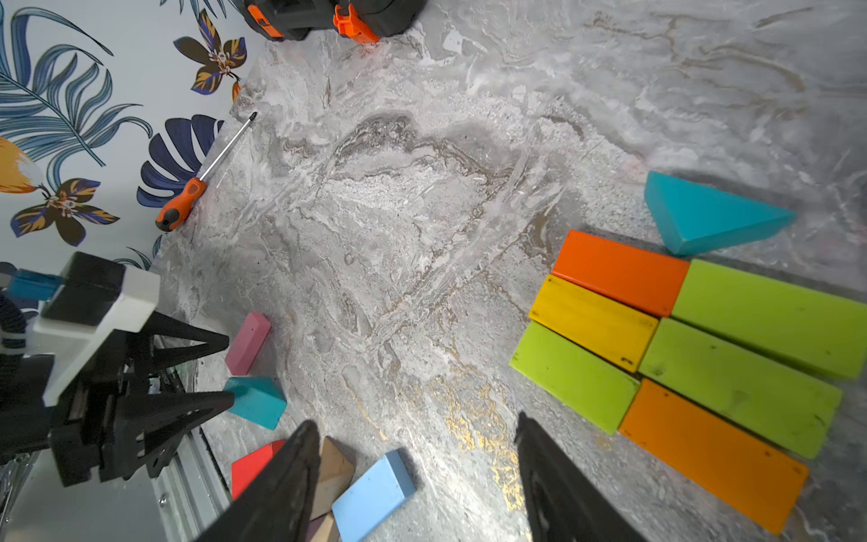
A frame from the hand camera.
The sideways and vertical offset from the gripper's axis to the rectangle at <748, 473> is 5.5 inches right and 1.8 inches down.
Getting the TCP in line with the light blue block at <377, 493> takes 1.2 inches left and 5.4 inches down.
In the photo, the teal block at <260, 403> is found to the left of the gripper.
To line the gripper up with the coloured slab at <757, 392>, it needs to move 5.9 inches right.
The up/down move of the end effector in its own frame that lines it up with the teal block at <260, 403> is 5.8 inches down.
